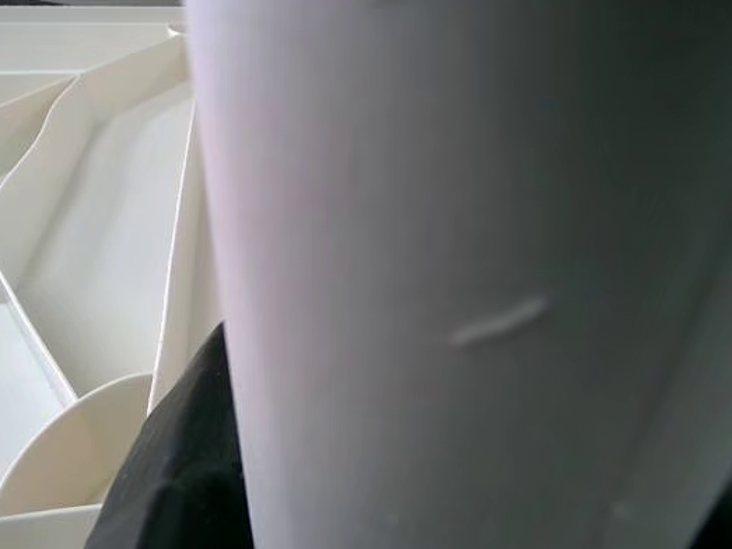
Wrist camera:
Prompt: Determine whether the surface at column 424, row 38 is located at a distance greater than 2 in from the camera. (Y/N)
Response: N

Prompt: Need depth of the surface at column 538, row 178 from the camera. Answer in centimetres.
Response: 4.3 cm

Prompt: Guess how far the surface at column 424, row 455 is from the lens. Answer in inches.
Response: 2.1 in

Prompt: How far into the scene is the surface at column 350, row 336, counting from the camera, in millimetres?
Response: 51 mm

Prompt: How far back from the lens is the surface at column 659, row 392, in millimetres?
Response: 53 mm

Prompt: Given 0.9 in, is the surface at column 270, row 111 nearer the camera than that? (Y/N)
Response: N

